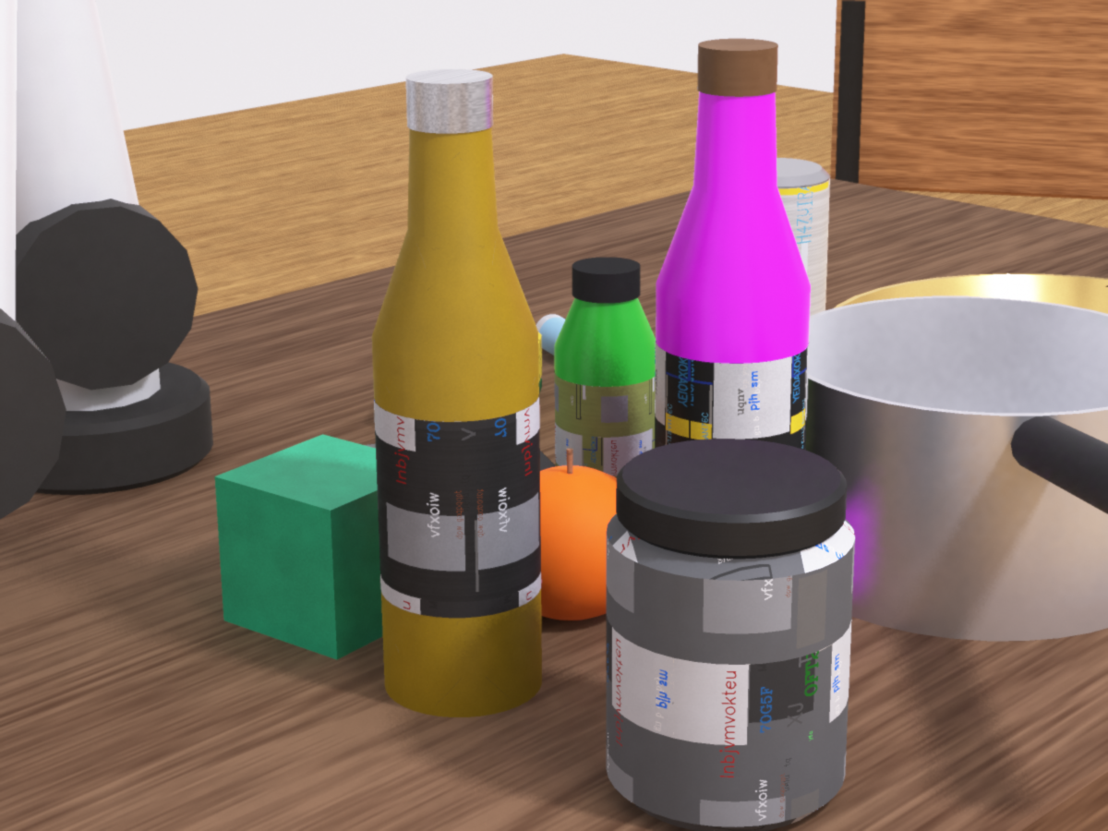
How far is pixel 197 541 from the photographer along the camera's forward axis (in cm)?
93.7

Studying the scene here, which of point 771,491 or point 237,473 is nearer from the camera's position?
point 771,491

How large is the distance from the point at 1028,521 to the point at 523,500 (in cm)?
20.2

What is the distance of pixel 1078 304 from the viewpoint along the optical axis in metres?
1.18

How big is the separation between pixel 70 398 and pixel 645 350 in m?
0.28

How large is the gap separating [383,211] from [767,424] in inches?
168.08

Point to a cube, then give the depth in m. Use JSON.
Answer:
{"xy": [303, 546], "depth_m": 0.815}

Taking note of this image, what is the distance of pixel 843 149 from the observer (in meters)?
2.50

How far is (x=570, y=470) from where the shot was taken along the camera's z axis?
0.84m

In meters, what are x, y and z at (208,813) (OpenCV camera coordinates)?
(-0.116, 0.134, 0.707)

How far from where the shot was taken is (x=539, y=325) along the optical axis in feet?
3.93

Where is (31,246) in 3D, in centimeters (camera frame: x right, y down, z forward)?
(-23.6, -7.6, 95.2)

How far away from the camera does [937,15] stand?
2.44 m

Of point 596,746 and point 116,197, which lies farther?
point 116,197

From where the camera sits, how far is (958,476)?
2.659 ft

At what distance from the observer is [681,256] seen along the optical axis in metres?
0.80

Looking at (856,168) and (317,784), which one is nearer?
(317,784)

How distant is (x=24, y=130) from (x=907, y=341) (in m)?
0.41
